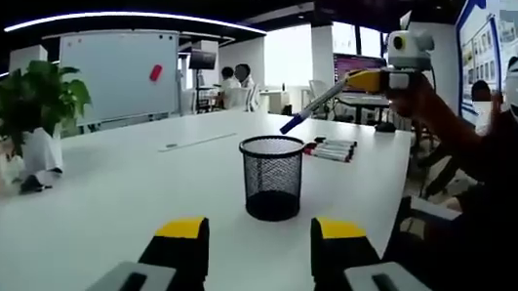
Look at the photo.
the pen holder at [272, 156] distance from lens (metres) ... 0.24
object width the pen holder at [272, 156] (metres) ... 0.07
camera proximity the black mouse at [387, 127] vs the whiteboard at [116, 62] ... black mouse
